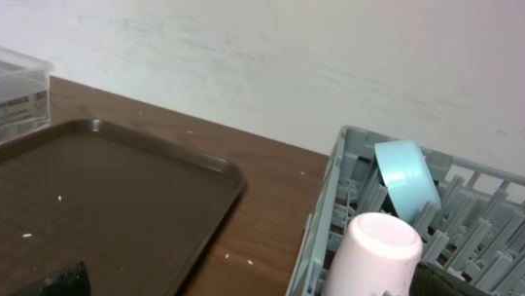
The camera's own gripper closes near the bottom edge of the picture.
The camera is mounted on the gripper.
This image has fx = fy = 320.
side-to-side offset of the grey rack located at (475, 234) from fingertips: Right: 0.23 m
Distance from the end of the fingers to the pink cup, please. 0.17 m
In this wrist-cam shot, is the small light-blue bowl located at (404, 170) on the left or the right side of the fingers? Right
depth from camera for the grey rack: 0.32 m
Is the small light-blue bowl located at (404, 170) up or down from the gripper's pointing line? Down
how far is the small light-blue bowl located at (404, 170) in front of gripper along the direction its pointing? 0.27 m
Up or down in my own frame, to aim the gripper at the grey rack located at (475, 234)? Down
